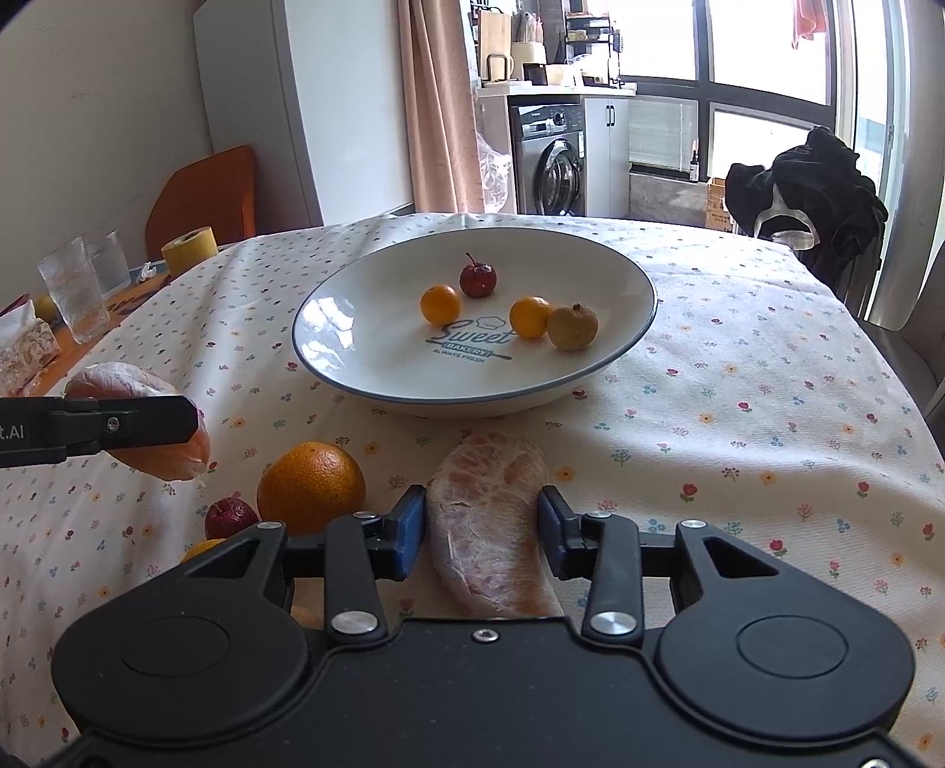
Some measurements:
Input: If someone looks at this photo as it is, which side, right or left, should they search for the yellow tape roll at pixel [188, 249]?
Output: left
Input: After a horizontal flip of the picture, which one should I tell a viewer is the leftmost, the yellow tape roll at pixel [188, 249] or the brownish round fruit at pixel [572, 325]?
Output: the brownish round fruit
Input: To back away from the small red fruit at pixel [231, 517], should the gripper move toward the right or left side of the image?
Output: right
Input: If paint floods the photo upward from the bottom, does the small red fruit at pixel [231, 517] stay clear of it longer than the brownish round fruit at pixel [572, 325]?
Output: no
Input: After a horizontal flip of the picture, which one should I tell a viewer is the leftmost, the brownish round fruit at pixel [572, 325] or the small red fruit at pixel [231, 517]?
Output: the brownish round fruit
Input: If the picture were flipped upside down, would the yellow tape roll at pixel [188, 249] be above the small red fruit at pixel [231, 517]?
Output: no
